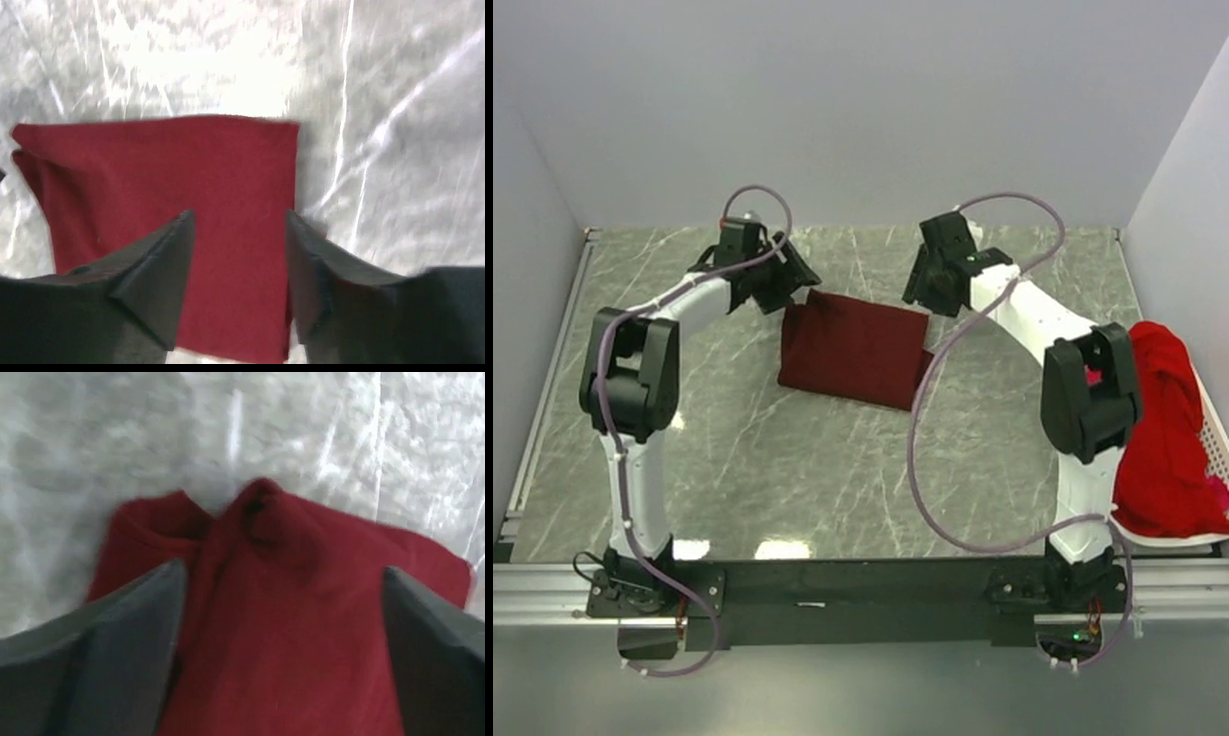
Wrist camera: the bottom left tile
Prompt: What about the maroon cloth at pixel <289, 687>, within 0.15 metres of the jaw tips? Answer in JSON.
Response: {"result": true}

